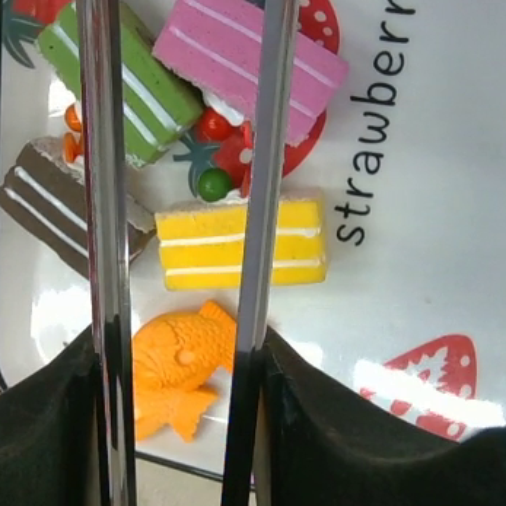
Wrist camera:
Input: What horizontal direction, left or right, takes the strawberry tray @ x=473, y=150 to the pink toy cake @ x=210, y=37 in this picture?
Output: Left.
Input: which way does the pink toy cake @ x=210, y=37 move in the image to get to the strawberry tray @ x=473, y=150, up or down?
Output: Down.
